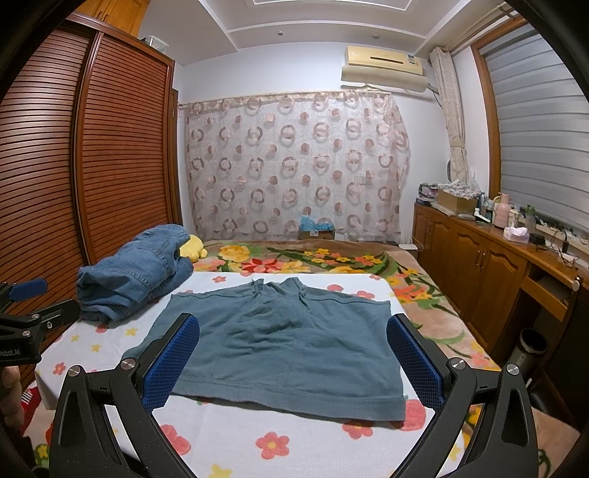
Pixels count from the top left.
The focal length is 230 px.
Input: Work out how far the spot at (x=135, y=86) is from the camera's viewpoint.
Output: ~78.8 cm
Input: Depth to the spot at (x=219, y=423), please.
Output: ~20.6 cm
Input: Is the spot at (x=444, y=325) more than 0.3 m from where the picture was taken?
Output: yes
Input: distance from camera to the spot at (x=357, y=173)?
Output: ~208.2 cm
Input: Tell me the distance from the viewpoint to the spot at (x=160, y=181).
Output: ~125.2 cm
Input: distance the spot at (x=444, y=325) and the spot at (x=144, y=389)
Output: ~94.4 cm
